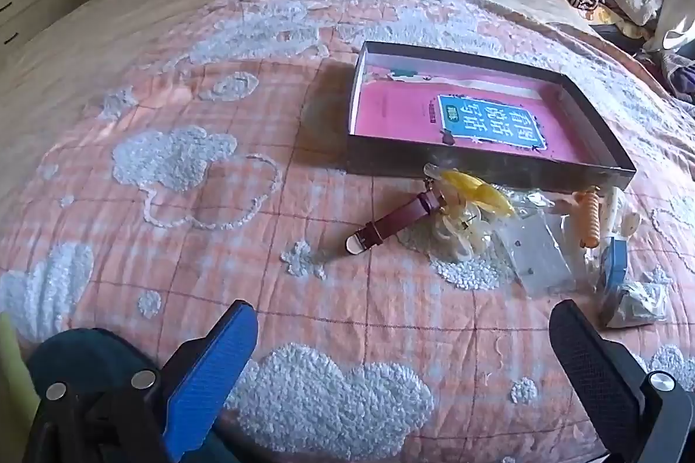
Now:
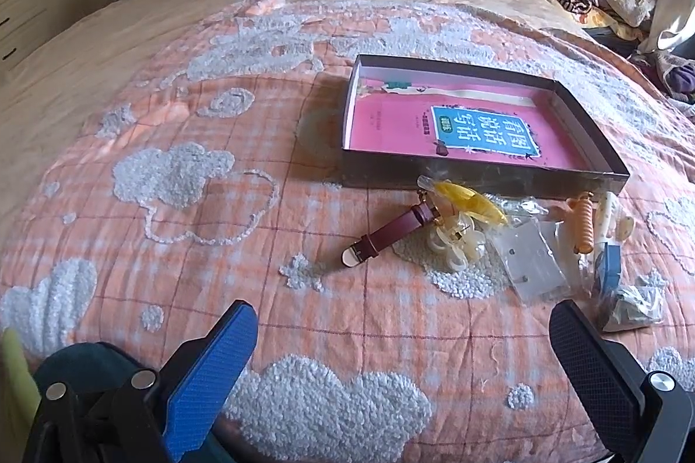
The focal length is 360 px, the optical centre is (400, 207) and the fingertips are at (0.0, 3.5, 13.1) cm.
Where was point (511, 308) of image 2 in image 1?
[516, 300]
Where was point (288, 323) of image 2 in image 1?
[289, 312]
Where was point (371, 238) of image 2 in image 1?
[376, 225]
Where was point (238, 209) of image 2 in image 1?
[239, 194]
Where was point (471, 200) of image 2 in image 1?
[478, 190]
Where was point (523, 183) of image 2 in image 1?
[530, 175]
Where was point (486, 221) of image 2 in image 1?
[493, 212]
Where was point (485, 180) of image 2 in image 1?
[491, 170]
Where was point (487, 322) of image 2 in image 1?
[491, 315]
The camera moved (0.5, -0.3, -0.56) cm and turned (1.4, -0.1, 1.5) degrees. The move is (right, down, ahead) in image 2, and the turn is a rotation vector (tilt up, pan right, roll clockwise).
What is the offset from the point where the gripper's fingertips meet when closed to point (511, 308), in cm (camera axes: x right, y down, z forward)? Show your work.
Same point in image 1: (516, 300)
Lens distortion: small
Corrected for the turn = (516, 300) rotated by (-1.4, 0.1, -1.5) degrees = (520, 306)
Disparity in x = 520 - 511 = 9 px, too small to triangulate
Estimated depth ≈ 26.0 cm
Right of the camera ≈ 8.5 cm
Down from the camera ≈ 7.8 cm
Offset = (right, down, depth) - fingertips = (8.5, 7.8, 26.0) - (0.0, 3.5, 13.1) = (8.5, 4.3, 12.9) cm
Between the fingers? no
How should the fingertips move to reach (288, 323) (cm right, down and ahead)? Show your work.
Same point in image 1: (289, 312)
Lens distortion: small
Corrected for the turn = (289, 312) rotated by (-1.4, 0.1, -1.5) degrees = (292, 324)
Disparity in x = 292 - 288 = 4 px, too small to triangulate
Estimated depth ≈ 23.4 cm
Right of the camera ≈ -7.8 cm
Down from the camera ≈ 8.2 cm
Offset = (right, down, depth) - fingertips = (-7.8, 8.2, 23.4) - (0.0, 3.5, 13.1) = (-7.8, 4.7, 10.3) cm
Between the fingers? no
